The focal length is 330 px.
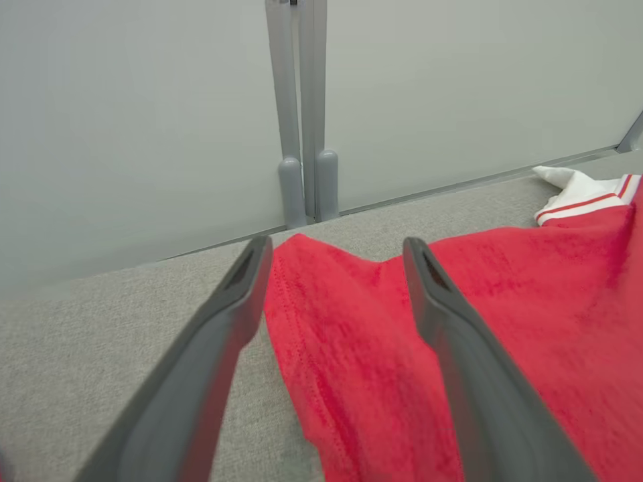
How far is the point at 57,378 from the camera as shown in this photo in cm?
19.4

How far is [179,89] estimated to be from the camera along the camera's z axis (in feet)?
1.38

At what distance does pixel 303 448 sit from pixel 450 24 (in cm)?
55.4

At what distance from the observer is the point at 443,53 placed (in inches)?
19.30

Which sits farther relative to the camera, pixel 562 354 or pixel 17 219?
pixel 17 219

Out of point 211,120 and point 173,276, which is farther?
point 211,120

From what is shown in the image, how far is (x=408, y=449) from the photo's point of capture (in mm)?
145

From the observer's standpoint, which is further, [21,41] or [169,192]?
[169,192]

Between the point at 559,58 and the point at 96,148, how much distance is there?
0.78 m

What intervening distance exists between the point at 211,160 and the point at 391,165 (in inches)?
13.00

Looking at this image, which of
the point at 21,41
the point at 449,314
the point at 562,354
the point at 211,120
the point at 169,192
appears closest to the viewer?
the point at 449,314

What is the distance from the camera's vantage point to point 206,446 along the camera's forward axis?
0.212 ft

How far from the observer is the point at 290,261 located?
0.21 meters

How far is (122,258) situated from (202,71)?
36.3cm

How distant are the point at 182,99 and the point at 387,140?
0.34m

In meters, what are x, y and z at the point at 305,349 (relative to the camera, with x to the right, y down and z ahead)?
(-0.009, 0.059, 0.178)

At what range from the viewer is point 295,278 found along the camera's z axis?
0.20 m

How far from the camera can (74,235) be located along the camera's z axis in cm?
52.3

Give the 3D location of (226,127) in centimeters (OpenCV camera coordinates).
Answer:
(-14.0, -16.7, 47.7)

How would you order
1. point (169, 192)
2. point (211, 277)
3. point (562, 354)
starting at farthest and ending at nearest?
point (169, 192) → point (211, 277) → point (562, 354)

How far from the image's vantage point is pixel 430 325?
3.24 inches

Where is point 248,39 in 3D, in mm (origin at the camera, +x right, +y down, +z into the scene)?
(-93, -255, 402)

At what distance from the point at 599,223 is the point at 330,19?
1.260 feet
